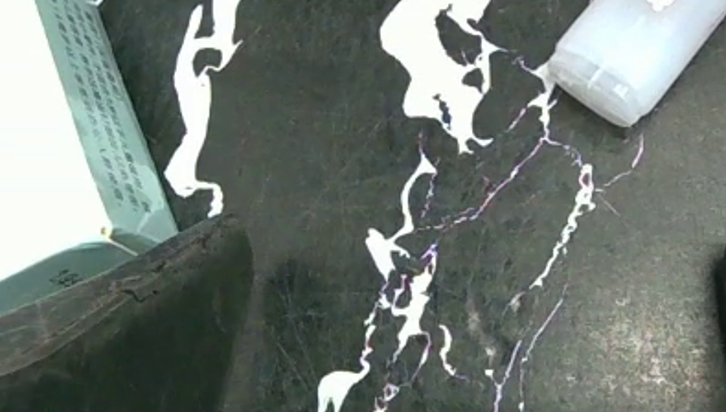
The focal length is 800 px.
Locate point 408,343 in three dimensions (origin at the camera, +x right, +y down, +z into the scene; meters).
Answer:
(0.009, 0.026, 0.156)

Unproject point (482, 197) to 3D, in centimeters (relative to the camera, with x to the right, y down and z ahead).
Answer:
(2.5, -0.2, 16.1)

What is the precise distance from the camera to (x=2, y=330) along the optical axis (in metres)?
0.100

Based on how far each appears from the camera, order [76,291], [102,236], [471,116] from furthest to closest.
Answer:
[471,116], [102,236], [76,291]

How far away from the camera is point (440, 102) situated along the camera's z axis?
0.554ft

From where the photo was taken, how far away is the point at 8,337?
9.8 centimetres

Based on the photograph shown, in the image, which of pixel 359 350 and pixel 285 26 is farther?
pixel 285 26

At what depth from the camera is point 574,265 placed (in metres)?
0.152

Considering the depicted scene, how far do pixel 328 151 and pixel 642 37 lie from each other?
69 millimetres

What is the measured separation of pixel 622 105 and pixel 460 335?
0.055 metres

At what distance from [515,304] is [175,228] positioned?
71 millimetres

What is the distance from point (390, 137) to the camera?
0.169m

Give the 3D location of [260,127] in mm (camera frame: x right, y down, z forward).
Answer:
(-21, -17, 177)

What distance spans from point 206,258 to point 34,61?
54 mm

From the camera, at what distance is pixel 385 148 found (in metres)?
0.169

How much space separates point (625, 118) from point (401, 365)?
0.214 ft

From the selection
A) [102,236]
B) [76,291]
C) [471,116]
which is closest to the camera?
[76,291]

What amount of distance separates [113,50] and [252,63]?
34mm

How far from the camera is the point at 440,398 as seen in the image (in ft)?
0.498

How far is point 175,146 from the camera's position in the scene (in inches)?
7.09

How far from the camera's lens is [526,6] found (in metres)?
0.171
